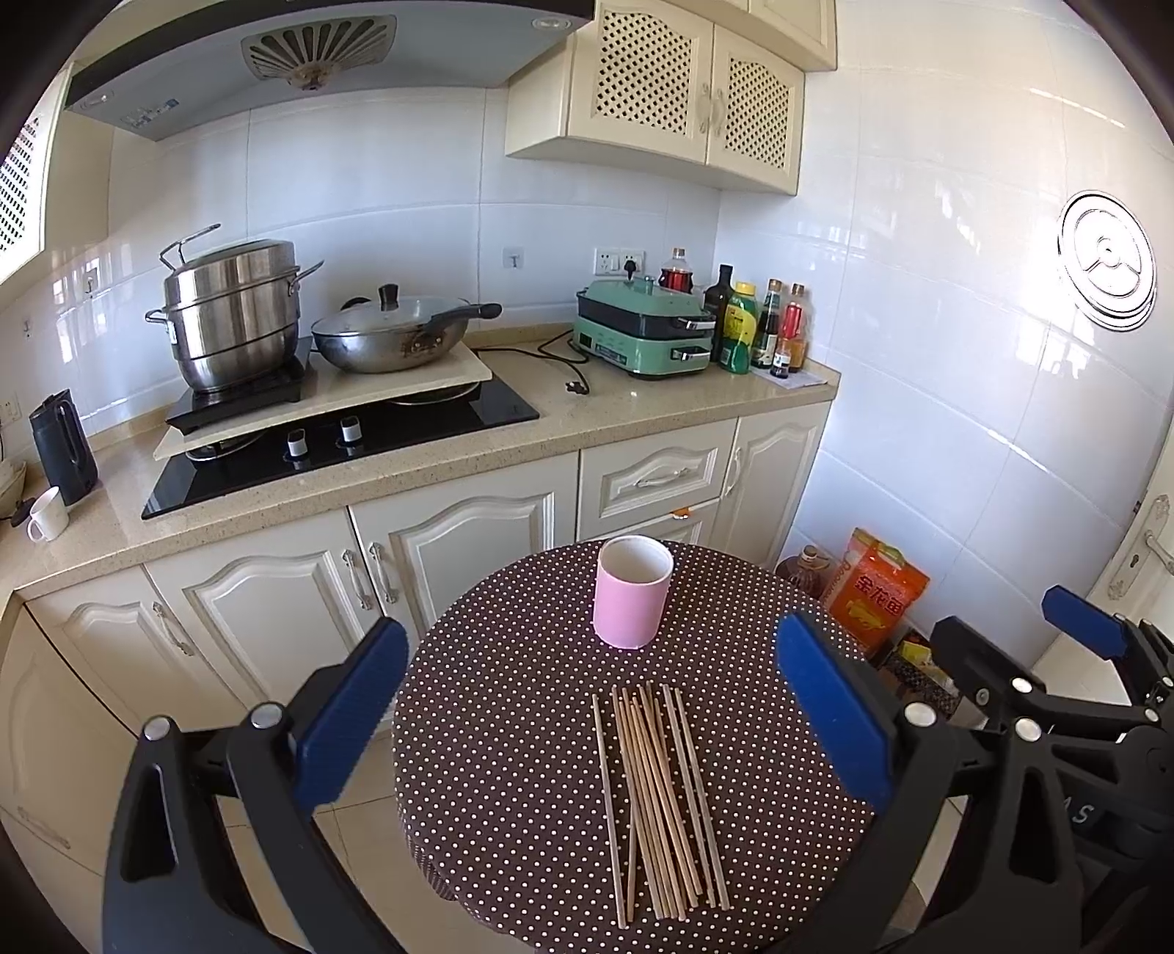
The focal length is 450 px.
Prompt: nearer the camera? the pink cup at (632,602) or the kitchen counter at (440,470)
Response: the pink cup

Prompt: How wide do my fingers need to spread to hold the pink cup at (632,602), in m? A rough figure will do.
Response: about 0.08 m

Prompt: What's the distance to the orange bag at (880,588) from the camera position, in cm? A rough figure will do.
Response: about 105 cm

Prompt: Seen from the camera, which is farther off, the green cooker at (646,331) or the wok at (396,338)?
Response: the green cooker

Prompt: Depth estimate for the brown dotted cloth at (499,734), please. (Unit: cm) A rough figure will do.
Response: about 40 cm

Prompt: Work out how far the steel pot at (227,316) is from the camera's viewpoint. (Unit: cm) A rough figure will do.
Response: about 53 cm

